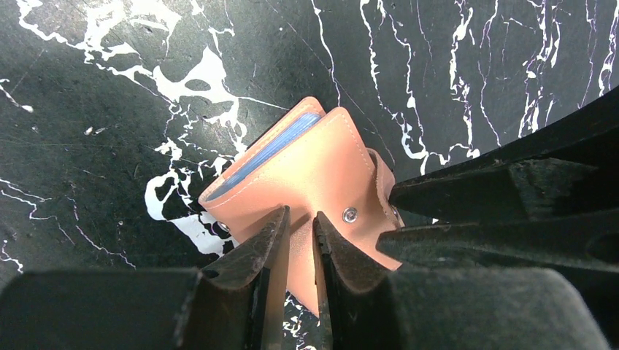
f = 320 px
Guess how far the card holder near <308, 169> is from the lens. 5.8 inches
